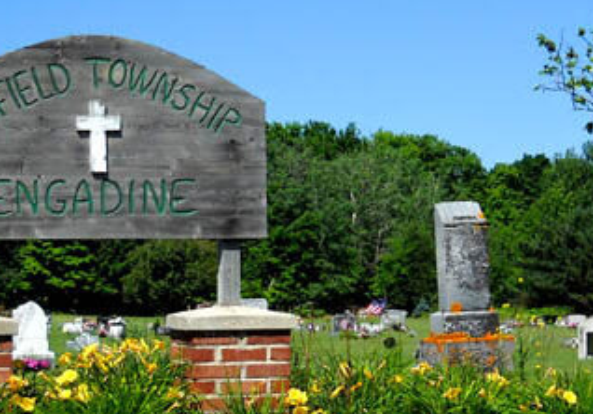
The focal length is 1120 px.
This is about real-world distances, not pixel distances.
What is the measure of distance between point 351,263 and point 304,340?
39284 mm

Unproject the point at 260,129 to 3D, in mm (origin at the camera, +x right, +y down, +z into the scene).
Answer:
(-292, -623, 8971)

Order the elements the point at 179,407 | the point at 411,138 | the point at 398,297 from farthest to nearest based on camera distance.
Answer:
the point at 411,138 → the point at 398,297 → the point at 179,407

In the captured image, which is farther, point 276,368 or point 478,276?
point 478,276

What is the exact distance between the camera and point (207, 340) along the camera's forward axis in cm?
802

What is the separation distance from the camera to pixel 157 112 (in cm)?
878

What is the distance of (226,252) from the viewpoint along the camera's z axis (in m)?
8.88

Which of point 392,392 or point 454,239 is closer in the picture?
point 392,392

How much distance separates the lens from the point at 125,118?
8.74 m

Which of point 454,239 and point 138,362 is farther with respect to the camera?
point 454,239

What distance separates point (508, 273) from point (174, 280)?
46.7ft

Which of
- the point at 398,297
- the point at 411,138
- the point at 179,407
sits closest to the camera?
the point at 179,407

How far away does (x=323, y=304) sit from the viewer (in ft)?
155

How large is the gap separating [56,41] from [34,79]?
0.34m

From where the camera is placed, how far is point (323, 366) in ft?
28.7

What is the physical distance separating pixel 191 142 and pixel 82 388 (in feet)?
7.36

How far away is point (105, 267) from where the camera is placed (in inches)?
1639

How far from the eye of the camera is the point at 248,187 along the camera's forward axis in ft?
29.2

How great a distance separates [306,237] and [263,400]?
3716 centimetres

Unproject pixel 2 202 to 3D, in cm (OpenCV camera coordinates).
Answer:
(-225, -4, 864)

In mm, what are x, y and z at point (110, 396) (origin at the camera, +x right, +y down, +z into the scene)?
(-1184, 1203, 7291)

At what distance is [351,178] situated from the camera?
53118 millimetres

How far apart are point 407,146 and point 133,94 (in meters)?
60.6
